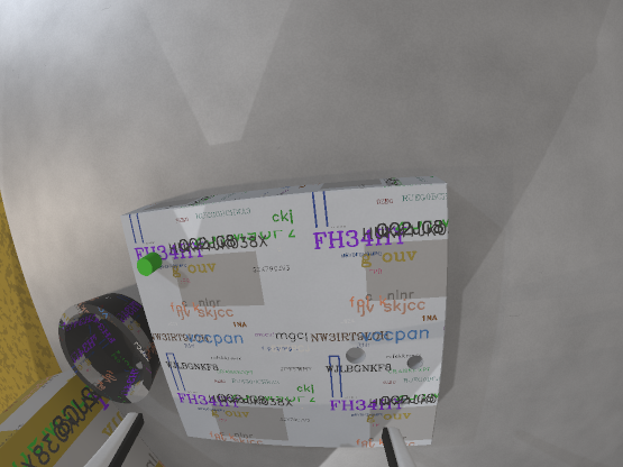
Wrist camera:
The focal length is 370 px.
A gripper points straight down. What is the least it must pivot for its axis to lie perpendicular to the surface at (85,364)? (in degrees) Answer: 79
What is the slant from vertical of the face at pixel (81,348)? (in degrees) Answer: 11
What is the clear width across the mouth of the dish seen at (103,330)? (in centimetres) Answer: 5
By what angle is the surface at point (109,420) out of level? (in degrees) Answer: 90
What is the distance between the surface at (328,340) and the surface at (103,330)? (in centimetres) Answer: 13
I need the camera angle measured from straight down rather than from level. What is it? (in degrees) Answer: 17
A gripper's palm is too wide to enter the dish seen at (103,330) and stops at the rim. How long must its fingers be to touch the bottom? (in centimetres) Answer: 2
